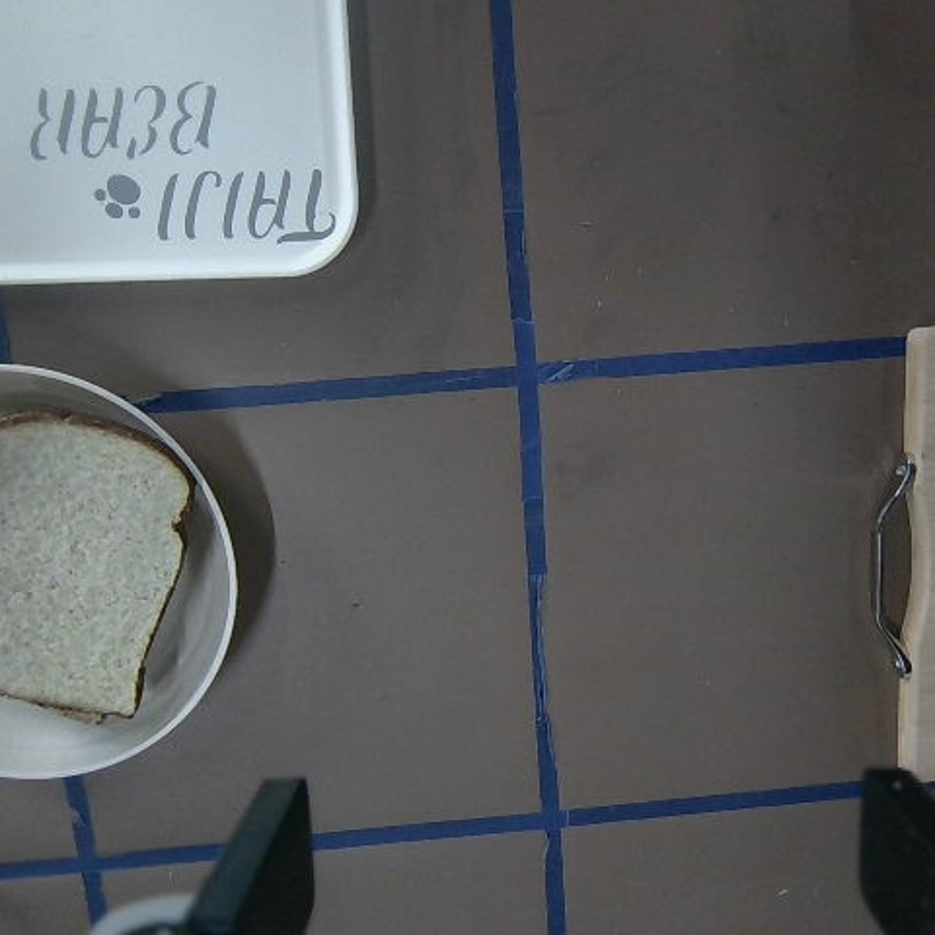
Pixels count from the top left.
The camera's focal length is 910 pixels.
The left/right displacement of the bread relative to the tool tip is 21.7 centimetres to the left.
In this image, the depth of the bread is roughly 40.1 centimetres.
